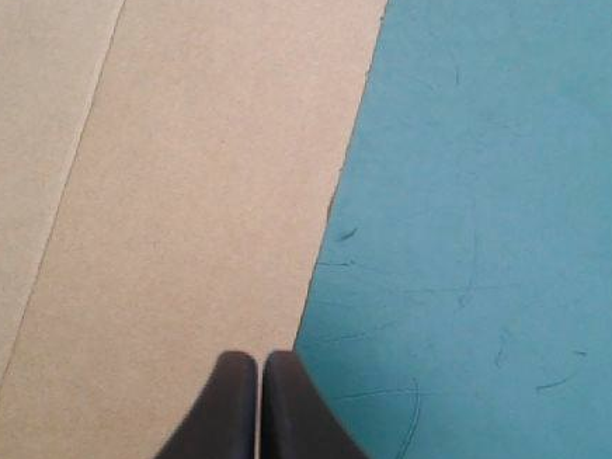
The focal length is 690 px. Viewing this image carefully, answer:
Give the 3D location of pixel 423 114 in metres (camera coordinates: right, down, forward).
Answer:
(0.043, -0.042, 0.259)

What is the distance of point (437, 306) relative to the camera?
0.25 meters

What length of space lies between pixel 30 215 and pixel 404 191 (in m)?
0.14

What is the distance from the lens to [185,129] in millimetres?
255

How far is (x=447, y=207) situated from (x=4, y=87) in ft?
0.56

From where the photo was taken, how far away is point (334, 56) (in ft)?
0.86

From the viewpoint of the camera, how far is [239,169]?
0.25 metres

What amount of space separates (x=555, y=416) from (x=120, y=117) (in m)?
0.19

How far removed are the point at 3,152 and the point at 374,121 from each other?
0.14 metres

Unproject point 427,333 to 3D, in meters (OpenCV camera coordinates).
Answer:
(0.042, 0.036, 0.247)

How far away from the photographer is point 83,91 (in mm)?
256

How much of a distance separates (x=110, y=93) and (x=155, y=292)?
0.254 ft

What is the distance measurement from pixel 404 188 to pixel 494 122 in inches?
1.60

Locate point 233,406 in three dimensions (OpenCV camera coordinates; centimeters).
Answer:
(-1.0, 2.5, 9.7)

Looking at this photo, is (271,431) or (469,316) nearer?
(271,431)

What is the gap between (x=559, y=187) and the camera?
0.839 feet

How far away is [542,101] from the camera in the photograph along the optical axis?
10.24 inches

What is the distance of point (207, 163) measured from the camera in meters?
0.25

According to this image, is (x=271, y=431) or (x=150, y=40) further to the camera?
(x=150, y=40)

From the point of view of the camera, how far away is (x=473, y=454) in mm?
242
